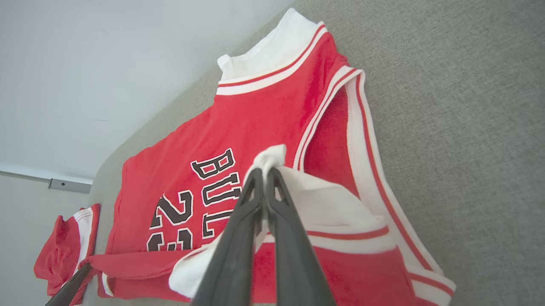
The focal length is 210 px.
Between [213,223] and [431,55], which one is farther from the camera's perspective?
[213,223]

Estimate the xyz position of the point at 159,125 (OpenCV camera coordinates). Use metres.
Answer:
(-0.206, -0.048, 0.383)

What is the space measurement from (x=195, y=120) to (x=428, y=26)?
26.5 cm

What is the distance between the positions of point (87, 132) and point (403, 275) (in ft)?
2.849

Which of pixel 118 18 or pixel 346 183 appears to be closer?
pixel 346 183

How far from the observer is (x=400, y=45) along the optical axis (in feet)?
0.528

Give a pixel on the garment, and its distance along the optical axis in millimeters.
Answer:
[264, 123], 207 millimeters

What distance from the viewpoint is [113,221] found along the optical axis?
1.121 ft

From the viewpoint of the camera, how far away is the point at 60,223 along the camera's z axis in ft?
1.338

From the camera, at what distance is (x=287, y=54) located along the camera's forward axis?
0.210 meters

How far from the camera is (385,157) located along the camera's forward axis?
14.4cm

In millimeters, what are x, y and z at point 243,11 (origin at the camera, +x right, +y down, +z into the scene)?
(-55, -273, 402)

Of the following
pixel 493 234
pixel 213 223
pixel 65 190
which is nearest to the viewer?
pixel 493 234

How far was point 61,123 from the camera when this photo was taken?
0.600m

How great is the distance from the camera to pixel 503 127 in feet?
0.375

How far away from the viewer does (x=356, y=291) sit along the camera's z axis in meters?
0.128

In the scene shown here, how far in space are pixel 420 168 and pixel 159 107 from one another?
25.38 inches

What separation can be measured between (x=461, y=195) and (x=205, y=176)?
22.4 cm
